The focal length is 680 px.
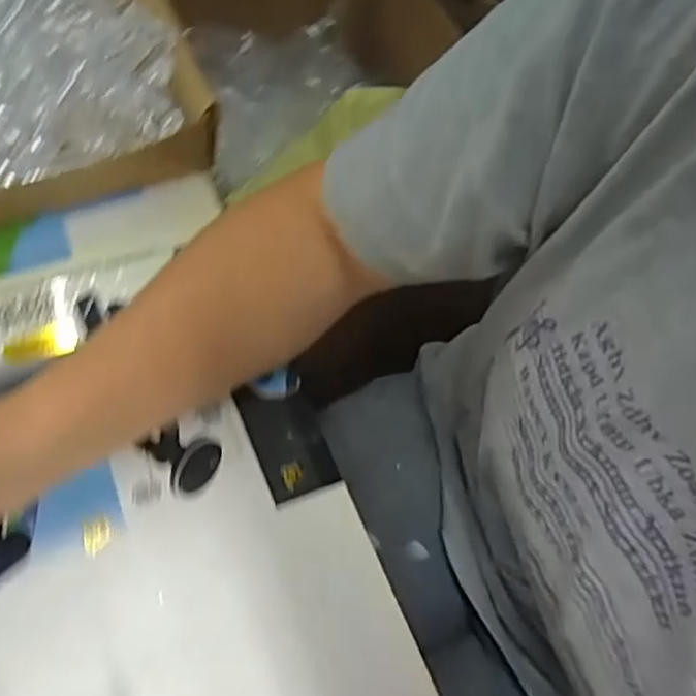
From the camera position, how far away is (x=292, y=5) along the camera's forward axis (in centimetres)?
75.2

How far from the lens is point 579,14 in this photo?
25.0 centimetres

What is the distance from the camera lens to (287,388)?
15.74 inches

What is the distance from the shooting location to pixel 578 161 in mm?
272

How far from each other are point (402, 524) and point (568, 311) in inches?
9.80

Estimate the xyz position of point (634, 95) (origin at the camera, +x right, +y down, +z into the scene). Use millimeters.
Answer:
(97, -88, 245)

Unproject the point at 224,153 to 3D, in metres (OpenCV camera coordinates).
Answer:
(-0.154, -0.242, 0.813)

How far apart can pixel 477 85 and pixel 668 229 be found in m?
0.102

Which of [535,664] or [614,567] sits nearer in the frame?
[614,567]

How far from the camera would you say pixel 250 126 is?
81.3 centimetres

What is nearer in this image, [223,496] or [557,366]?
[557,366]

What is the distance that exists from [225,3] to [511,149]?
0.583 metres

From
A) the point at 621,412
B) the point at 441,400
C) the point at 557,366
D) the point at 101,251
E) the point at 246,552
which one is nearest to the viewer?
the point at 621,412

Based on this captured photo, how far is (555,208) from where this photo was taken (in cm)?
29.6

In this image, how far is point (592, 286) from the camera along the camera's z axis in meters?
0.289

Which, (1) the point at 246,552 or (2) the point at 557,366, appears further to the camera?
(1) the point at 246,552

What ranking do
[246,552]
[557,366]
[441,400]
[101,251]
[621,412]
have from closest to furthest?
[621,412] → [557,366] → [246,552] → [101,251] → [441,400]

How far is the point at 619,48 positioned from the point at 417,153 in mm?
105

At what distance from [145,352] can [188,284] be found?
4.3 centimetres

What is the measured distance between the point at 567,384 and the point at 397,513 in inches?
9.05

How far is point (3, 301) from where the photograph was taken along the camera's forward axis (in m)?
0.398

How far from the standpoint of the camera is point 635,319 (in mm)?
274

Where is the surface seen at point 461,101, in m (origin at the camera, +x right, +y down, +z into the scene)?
(0.049, -0.111, 0.307)
